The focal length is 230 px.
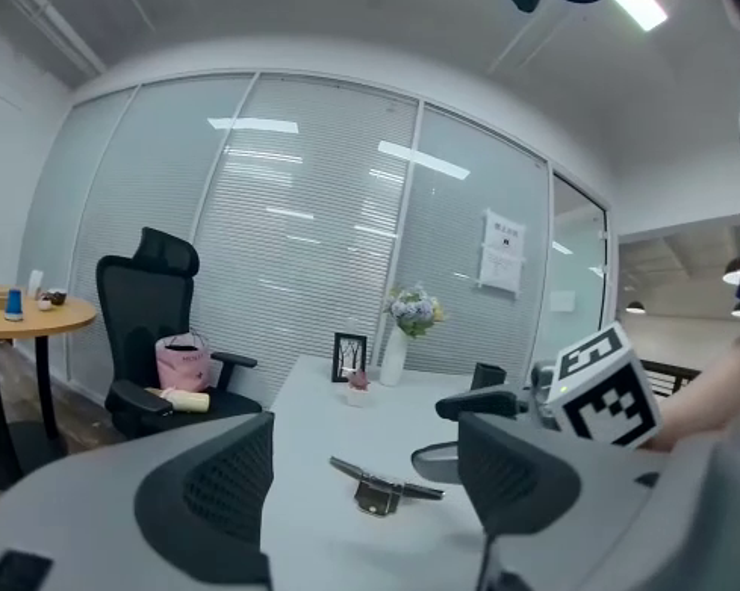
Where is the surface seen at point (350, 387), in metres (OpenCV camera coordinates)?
(-0.047, 0.222, 0.521)

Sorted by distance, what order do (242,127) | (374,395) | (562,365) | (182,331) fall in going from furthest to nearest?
(242,127)
(182,331)
(374,395)
(562,365)

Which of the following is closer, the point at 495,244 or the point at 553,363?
the point at 553,363

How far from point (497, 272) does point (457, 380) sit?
0.752 m

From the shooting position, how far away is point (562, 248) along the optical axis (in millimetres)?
1462

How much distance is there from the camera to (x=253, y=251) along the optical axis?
107.5 centimetres

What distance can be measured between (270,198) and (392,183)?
0.662 metres

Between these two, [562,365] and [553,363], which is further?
[553,363]

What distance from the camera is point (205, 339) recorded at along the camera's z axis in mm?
941

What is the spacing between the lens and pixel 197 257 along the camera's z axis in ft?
2.958

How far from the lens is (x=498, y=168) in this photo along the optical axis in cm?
132.7

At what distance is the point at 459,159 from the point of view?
1279mm

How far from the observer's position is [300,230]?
43.96 inches

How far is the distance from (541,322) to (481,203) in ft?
2.904

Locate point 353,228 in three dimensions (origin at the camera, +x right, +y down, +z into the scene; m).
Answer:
(-0.085, -0.346, 1.161)

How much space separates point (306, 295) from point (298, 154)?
779 millimetres

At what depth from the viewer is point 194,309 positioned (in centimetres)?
101.4

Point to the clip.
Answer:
[385, 484]
